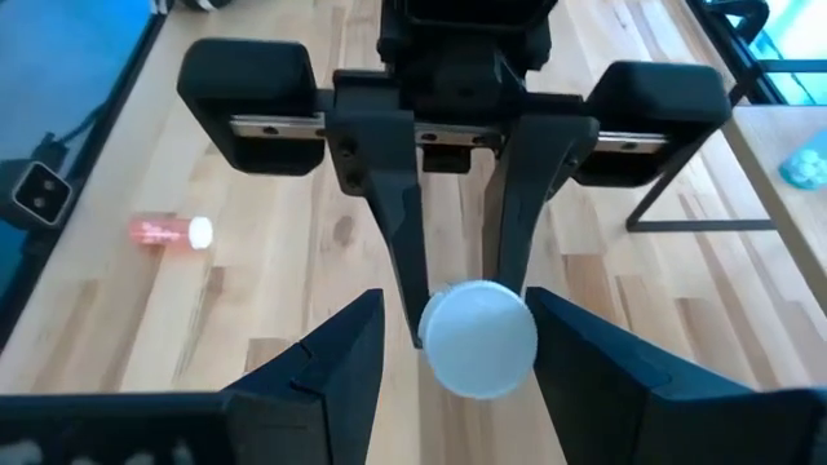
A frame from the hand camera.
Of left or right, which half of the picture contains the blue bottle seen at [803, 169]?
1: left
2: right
2: right
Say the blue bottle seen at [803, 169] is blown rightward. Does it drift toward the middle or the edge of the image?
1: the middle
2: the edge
2: the edge
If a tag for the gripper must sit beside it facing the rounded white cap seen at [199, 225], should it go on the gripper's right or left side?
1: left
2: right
1: left
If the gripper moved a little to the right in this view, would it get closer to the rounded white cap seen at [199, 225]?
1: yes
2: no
2: no
